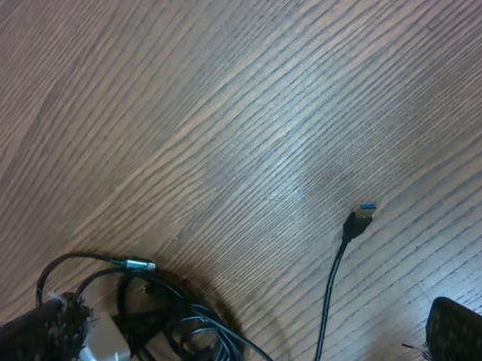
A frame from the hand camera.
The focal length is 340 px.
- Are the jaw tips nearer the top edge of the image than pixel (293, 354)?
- yes
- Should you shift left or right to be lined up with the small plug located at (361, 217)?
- right
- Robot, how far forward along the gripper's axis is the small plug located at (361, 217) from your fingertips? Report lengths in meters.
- 0.180 m
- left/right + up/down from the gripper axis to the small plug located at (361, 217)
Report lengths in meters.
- 0.082 m right, 0.071 m down
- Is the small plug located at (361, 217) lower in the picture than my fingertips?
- no
